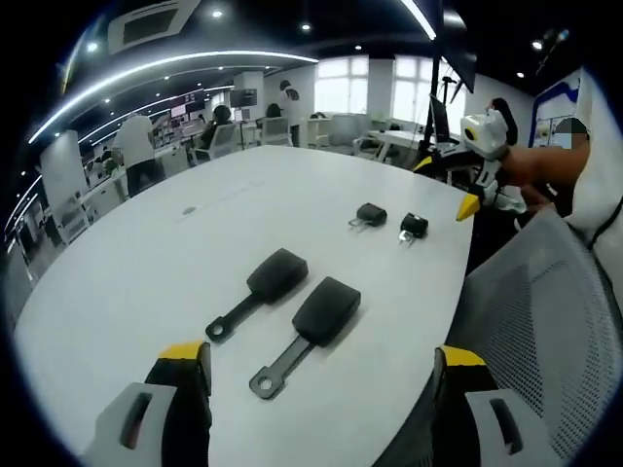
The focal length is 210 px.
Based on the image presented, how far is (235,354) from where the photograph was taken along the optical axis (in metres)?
0.186

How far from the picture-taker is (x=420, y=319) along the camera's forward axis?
22.0 centimetres

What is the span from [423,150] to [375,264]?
827 millimetres

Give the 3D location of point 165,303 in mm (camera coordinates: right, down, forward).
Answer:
(-220, 79, 227)

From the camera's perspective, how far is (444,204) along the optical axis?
466 mm

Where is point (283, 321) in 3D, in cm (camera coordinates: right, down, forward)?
(-4.1, 8.5, 22.3)

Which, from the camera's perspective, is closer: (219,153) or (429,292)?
(429,292)

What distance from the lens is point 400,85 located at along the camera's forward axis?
3010 millimetres

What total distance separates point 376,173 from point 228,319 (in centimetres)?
59.1

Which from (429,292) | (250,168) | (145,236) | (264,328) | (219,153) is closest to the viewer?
(264,328)

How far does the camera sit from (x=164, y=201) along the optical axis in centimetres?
49.5

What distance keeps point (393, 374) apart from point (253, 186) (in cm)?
53.0

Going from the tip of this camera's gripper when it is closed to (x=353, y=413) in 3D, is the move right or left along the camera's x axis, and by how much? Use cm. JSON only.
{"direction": "right", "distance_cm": 2.8}

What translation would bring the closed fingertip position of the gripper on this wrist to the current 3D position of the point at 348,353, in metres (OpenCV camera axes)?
(0.027, 0.052, 0.078)

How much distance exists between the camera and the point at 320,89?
378.8 centimetres

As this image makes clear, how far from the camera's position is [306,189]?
19.84 inches

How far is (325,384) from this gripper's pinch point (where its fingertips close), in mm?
90

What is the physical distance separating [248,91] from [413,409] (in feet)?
12.147

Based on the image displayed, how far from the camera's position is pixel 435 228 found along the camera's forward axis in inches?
14.80

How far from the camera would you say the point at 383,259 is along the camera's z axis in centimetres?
30.6

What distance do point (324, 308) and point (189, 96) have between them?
18.446ft

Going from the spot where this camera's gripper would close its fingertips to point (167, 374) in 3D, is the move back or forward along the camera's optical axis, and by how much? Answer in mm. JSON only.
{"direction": "back", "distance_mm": 57}

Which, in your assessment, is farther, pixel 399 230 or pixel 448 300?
pixel 399 230

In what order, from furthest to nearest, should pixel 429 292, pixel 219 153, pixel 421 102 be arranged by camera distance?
1. pixel 421 102
2. pixel 219 153
3. pixel 429 292

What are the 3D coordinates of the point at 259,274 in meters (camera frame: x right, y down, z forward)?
(-0.075, 0.034, 0.249)

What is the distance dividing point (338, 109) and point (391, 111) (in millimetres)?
1221

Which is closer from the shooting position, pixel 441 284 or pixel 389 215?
pixel 441 284
